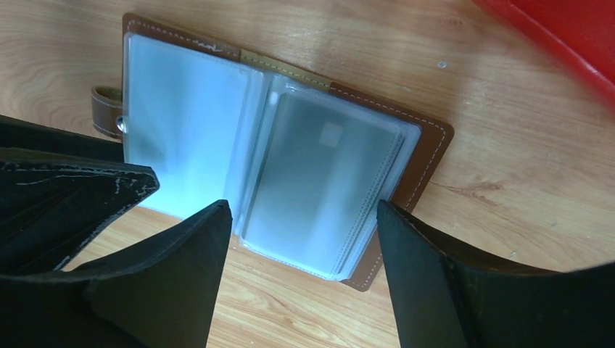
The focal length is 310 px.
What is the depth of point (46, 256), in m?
0.12
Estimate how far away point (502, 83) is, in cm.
12.5
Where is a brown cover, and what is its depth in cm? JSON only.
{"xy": [436, 130], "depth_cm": 13.7}
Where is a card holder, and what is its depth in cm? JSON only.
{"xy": [254, 134], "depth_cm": 14.7}
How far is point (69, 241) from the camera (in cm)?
12.7
